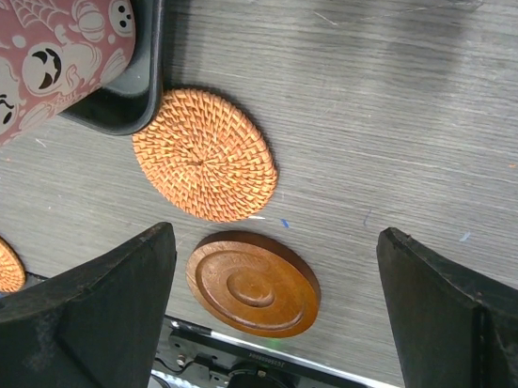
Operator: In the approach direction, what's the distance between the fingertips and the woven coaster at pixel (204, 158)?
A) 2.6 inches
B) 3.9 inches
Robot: B) 3.9 inches
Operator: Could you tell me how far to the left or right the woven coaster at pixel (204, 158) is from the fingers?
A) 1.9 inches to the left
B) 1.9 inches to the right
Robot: A) 1.9 inches to the left
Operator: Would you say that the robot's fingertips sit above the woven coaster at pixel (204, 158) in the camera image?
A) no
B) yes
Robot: A) no
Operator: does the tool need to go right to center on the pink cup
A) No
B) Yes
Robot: A) No
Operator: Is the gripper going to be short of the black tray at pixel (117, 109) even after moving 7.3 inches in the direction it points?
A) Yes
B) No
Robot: B) No
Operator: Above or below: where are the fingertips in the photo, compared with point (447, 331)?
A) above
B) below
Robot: A) above
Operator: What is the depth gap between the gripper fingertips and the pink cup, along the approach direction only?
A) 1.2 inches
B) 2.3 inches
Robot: B) 2.3 inches
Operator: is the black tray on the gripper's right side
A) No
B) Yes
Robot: A) No
